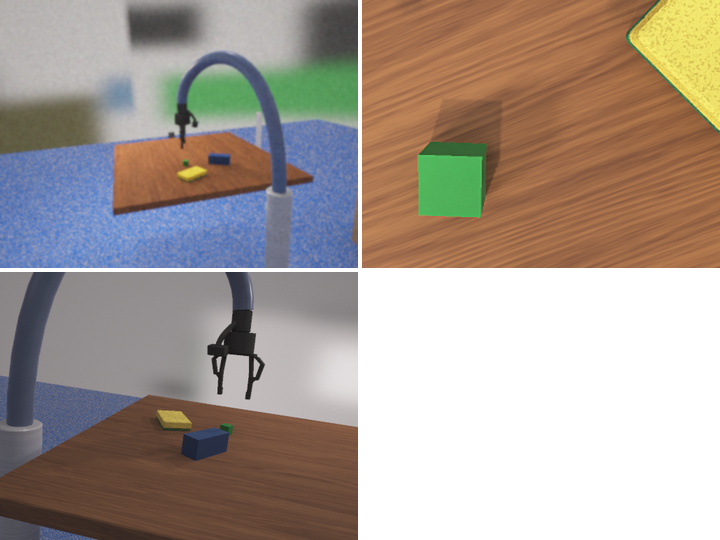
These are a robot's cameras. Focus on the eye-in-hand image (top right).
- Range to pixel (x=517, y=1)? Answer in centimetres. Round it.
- About 19 centimetres
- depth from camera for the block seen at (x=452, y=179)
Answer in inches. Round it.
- About 7 inches
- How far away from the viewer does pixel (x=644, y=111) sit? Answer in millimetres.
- About 206 millimetres
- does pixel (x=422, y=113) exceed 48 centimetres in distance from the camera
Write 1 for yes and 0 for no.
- 0
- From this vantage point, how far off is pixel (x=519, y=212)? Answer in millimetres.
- About 212 millimetres
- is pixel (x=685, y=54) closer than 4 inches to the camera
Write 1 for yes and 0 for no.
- 0
